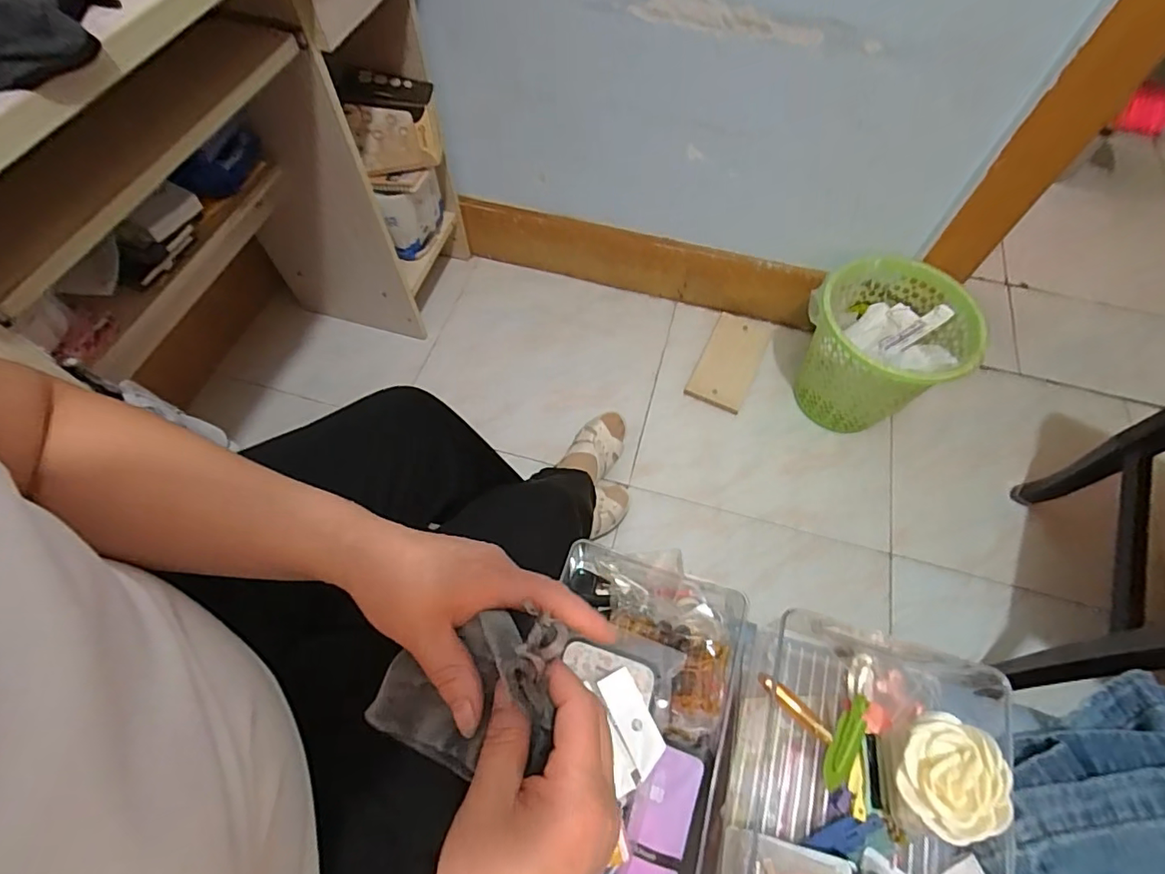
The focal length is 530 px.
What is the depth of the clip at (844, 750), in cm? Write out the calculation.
Opposite edges: (863, 697), (828, 790)
True span ≈ 7.3 cm
Apparent span = √((863 − 828)² + (790 − 697)²) = 99 px
Depth = focal length × true span ÷ apparent span = 530 × 7.3 ÷ 99 = 39.1 cm
